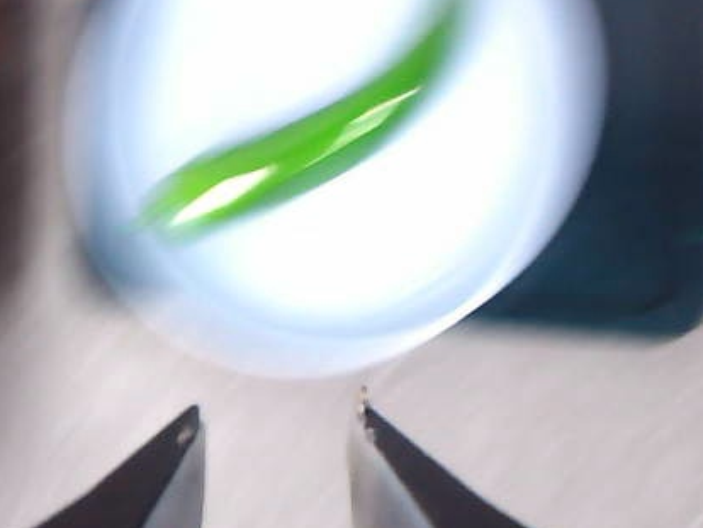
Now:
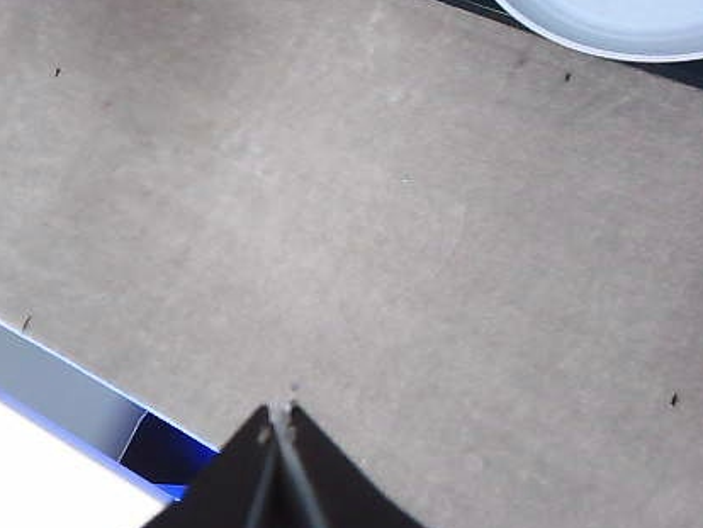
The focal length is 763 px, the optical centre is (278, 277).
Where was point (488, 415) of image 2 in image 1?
out of view
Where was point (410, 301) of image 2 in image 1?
out of view
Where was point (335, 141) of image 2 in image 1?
hidden
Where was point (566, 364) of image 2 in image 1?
out of view
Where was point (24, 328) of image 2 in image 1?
out of view
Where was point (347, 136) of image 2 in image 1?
hidden
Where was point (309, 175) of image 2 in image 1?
out of view
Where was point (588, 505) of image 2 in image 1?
out of view
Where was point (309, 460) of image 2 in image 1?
on the gripper
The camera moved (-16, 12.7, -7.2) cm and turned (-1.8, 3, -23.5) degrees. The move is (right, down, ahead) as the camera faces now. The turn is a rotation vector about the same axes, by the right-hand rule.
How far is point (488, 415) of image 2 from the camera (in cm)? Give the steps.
Match in image 1: out of view, so can't triangulate
Depth ≈ 37.1 cm
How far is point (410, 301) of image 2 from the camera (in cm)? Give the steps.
Match in image 1: out of view, so can't triangulate
Depth ≈ 39.1 cm
